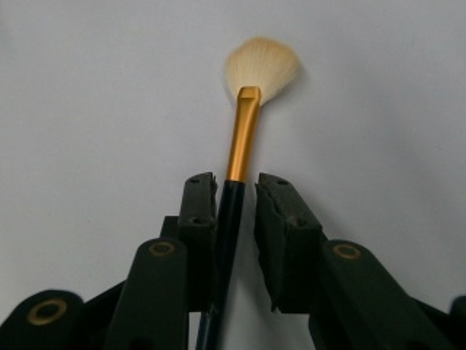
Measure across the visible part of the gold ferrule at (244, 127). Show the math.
Actual size ≈ 3.4 cm
Edges: (237, 179), (251, 87)
Apparent size = √((251 - 237)² + (179 - 87)²) = 93 px
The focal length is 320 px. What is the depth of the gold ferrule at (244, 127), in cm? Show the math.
Distance = focal length · actual size / apparent size = 320 · 3.4 / 93 = 11.7 cm
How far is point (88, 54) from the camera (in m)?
0.14
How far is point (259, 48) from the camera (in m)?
0.12
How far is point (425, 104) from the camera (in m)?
0.11
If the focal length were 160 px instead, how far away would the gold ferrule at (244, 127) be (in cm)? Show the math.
Distance = focal length · actual size / apparent size = 160 · 3.4 / 93 = 5.8 cm
